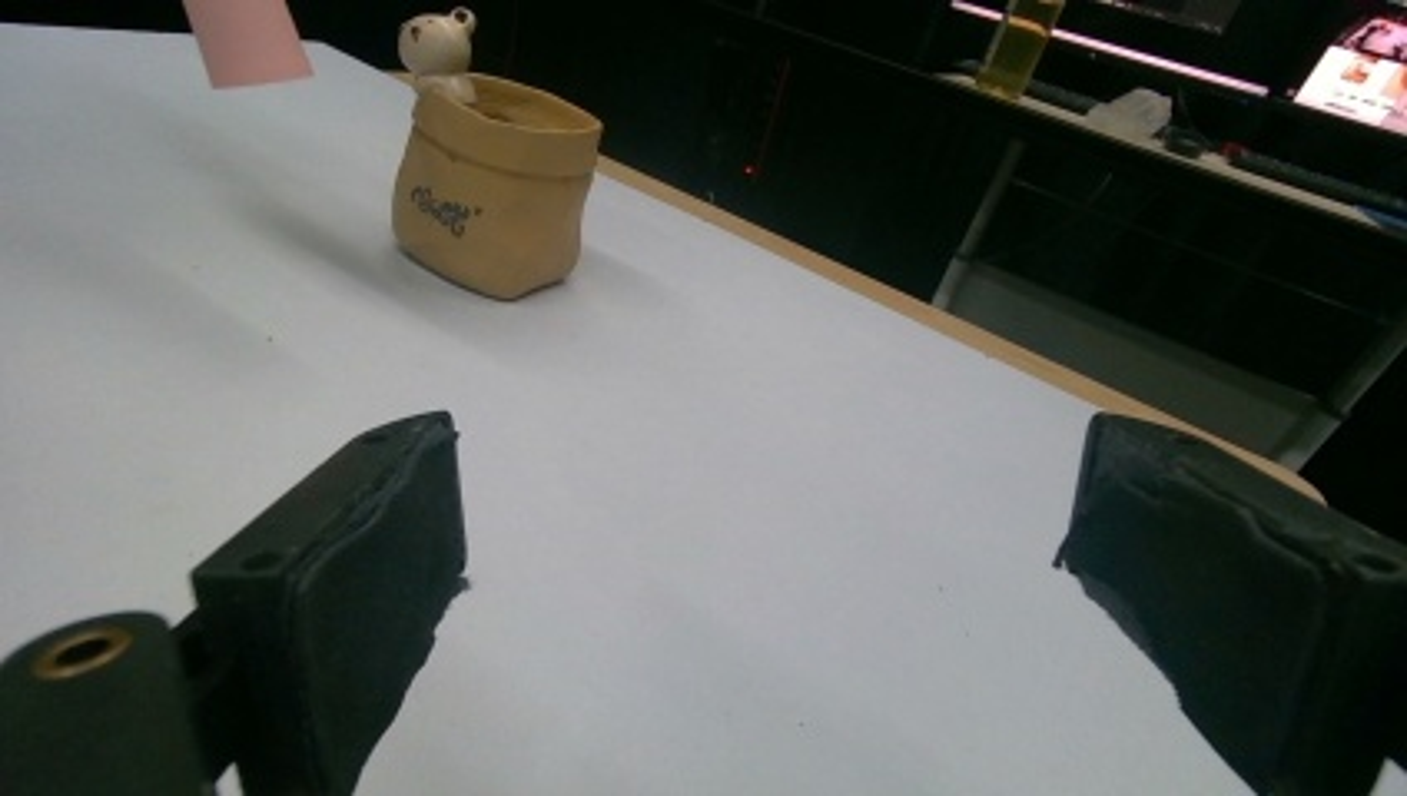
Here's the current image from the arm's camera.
- width of the tan sack-shaped pot at (496, 197)? Use cm. Just the number.
= 8
- how far apart the tan sack-shaped pot at (496, 197) and the white table at (748, 499)
Use cm. Just the number.
= 16
